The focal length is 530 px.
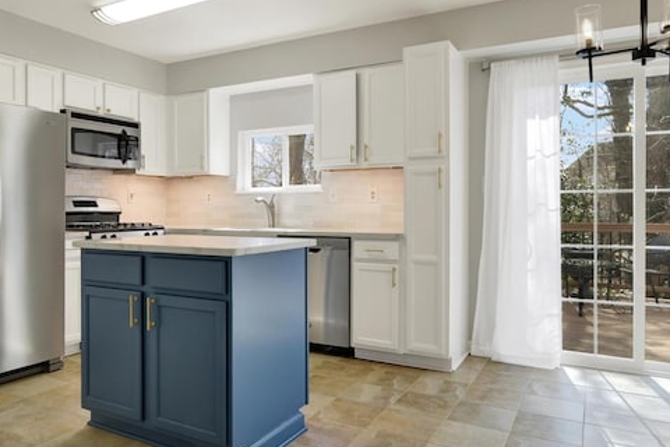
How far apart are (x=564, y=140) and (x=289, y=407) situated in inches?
111

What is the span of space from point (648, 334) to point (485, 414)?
1.58 metres

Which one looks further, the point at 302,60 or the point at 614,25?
the point at 302,60

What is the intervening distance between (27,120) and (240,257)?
7.13 ft

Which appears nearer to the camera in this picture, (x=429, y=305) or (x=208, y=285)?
(x=208, y=285)

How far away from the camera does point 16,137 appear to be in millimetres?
3337

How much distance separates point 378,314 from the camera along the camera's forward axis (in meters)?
4.02

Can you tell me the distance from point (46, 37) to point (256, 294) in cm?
312

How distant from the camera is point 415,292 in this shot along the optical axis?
392 cm

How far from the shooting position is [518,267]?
403 cm

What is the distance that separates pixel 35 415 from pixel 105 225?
1843 mm

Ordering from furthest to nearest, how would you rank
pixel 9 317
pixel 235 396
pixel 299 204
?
1. pixel 299 204
2. pixel 9 317
3. pixel 235 396

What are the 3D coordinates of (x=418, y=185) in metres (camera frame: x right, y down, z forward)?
(0.59, -0.28, 3.91)

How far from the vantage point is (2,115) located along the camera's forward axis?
3251mm

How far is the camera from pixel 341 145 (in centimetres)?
436

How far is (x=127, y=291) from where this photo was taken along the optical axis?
2519 millimetres

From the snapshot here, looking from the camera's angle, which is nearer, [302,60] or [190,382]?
[190,382]

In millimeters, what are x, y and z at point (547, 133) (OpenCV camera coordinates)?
(1517, -648, 3956)

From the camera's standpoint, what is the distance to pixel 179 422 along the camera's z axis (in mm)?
2386

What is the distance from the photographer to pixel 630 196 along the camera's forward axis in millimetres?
3909

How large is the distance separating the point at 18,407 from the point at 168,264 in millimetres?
1498

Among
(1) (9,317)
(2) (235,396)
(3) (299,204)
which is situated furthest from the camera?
(3) (299,204)

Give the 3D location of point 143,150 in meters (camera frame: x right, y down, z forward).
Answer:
(-1.86, -0.71, 5.02)
